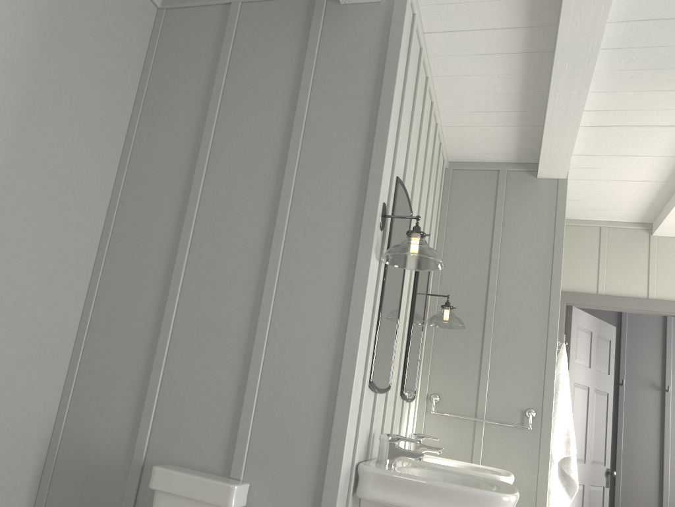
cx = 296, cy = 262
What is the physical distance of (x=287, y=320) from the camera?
83.6 inches

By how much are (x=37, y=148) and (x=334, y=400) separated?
1.40m

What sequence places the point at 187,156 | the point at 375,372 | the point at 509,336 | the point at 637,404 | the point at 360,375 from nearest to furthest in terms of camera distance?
the point at 360,375, the point at 375,372, the point at 187,156, the point at 509,336, the point at 637,404

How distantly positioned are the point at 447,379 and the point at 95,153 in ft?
7.92

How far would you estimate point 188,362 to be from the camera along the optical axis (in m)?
2.20

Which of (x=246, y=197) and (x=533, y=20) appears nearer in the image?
(x=246, y=197)

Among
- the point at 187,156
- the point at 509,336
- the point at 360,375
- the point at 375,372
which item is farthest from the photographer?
the point at 509,336

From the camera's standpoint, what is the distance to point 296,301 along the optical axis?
2130 millimetres

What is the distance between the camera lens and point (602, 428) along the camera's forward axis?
464 centimetres

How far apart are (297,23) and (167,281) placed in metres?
1.21

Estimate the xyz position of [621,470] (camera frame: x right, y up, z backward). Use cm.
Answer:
(285, -183, -513)

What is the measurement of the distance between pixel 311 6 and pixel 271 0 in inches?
7.8

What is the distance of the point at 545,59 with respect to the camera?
2.70m

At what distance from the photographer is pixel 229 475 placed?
6.65 feet

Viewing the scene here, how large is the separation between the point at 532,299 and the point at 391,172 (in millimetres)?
1722

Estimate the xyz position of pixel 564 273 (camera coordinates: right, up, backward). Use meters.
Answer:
(2.06, -0.08, -4.49)

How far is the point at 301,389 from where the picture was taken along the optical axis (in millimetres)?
2036

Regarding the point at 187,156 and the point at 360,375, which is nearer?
the point at 360,375

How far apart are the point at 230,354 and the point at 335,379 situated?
0.41 meters

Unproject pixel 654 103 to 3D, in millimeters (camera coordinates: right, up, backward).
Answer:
(1781, 789, -2901)

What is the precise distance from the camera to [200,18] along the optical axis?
264 cm

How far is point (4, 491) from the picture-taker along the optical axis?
2.11 metres

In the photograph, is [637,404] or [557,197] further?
[637,404]
